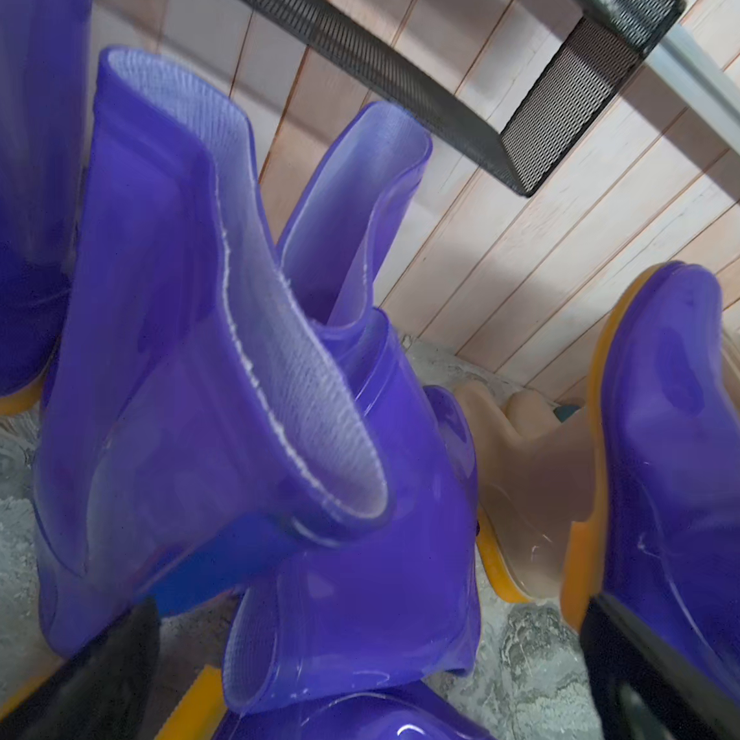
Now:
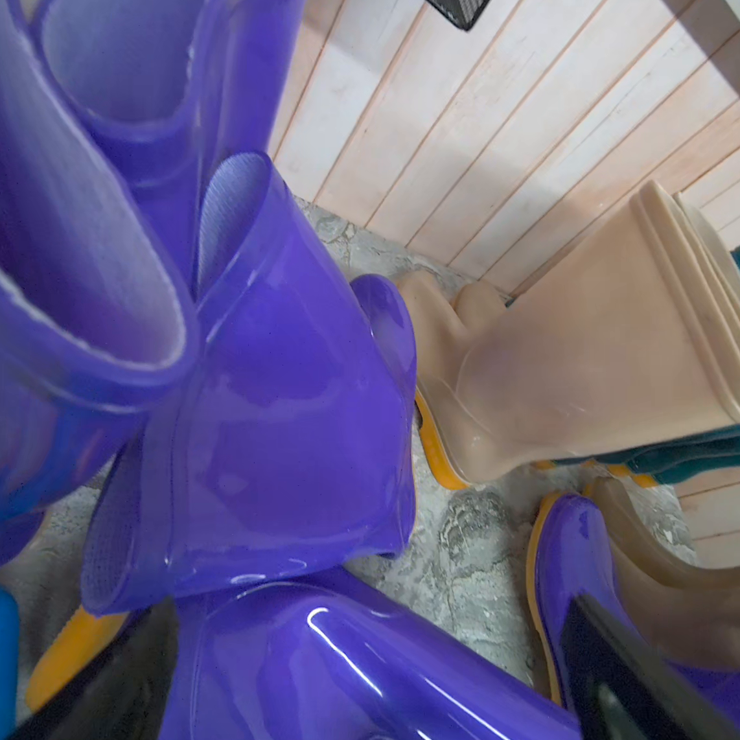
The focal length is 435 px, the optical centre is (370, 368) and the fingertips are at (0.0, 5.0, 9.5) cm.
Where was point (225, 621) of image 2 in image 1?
[319, 730]
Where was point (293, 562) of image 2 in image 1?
[378, 674]
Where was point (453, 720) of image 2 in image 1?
out of view
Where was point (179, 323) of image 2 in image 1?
[381, 479]
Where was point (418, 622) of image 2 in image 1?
out of view
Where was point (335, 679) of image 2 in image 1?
out of view
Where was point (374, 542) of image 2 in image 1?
[449, 657]
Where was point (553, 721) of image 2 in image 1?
out of view
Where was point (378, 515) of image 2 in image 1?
[451, 629]
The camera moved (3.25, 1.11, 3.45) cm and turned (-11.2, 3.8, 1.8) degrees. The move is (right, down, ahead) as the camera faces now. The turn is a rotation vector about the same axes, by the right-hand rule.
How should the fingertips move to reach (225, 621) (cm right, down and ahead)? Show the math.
Same point in image 1: (319, 730)
Lens distortion: small
Corrected for the turn = (319, 730) rotated by (11.2, -3.8, -1.8) degrees = (307, 609)
Disparity in x = 307 - 225 = 82 px
Pixels from centre = 307 - 370 = -63 px
Depth = (focal length * move right - pixels from centre * move ahead) / disparity = (435 * 3.25 - (-63) * 3.45) / 82 = (1413.75 - (-217.35)) / 82 = 1631.1 / 82 = 19.9 cm
Right of the camera ~ -6.6 cm
Down from the camera ~ 10.8 cm
Offset = (right, down, depth) - fingertips = (-6.6, 10.8, 19.9) - (0.0, 5.0, 9.5) = (-6.6, 5.8, 10.4) cm
Is that point where the fingertips would close? no
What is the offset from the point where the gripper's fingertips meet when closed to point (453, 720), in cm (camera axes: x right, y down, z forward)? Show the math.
Same point in image 1: out of view, so can't triangulate
Estimated depth ~ 20.4 cm
Right of the camera ~ 3.9 cm
Down from the camera ~ 15.4 cm
Offset = (right, down, depth) - fingertips = (3.9, 15.4, 20.4) - (0.0, 5.0, 9.5) = (3.9, 10.4, 10.9) cm
Is that point where the fingertips would close? no
